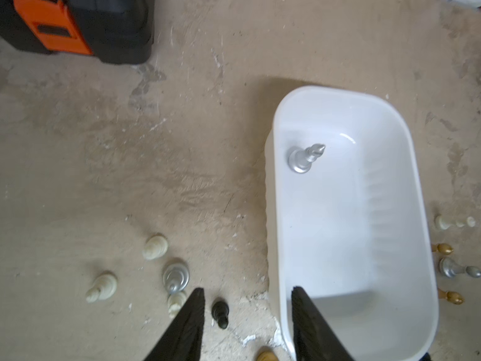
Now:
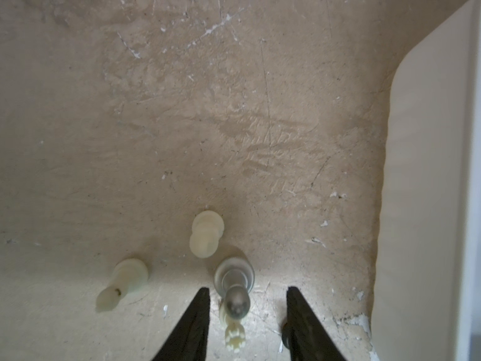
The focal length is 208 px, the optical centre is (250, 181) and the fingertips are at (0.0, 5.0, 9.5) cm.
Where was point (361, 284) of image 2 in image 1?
[263, 271]
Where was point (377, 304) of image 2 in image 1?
[270, 283]
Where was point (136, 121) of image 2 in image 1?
[107, 186]
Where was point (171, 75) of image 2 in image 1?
[130, 156]
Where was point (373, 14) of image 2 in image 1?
[252, 109]
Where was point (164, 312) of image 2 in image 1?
[129, 309]
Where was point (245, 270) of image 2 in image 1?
[183, 270]
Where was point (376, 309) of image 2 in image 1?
[270, 286]
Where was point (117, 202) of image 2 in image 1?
[95, 239]
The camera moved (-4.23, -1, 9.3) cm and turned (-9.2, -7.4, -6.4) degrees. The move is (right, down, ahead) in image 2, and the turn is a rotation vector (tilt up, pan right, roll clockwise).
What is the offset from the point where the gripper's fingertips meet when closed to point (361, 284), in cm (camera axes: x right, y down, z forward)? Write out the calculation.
In image 1: (263, 271)
Lens distortion: small
Without the rotation = (263, 271) rotated by (9.2, 7.4, 6.4) degrees = (281, 237)
Disparity in x = 281 - 361 = -80 px
Pixels from centre = 281 - 250 = 31 px
Depth = (focal length * move right - pixels from centre * move ahead) / disparity = (208 * (-4.23) - 31 * 9.3) / (-80) = (-879.84 - 288.3) / (-80) = -1168.14 / (-80) = 14.6 cm
Right of the camera ≈ 7.8 cm
Down from the camera ≈ 6.8 cm
From the fingertips = (right, down, depth) - fingertips = (7.8, 6.8, 14.6) - (0.0, 5.0, 9.5) = (7.8, 1.8, 5.1) cm
Between the fingers? no
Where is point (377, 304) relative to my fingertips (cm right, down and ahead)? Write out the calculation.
In image 1: (270, 283)
Lens distortion: small
Without the rotation = (270, 283) rotated by (9.2, 7.4, 6.4) degrees = (286, 249)
Disparity in x = 286 - 377 = -91 px
Pixels from centre = 286 - 250 = 36 px
Depth = (focal length * move right - pixels from centre * move ahead) / disparity = (208 * (-4.23) - 36 * 9.3) / (-91) = (-879.84 - 334.8) / (-91) = -1214.64 / (-91) = 13.3 cm
Right of the camera ≈ 8.1 cm
Down from the camera ≈ 7.3 cm
From the fingertips = (right, down, depth) - fingertips = (8.1, 7.3, 13.3) - (0.0, 5.0, 9.5) = (8.1, 2.3, 3.8) cm
Between the fingers? no
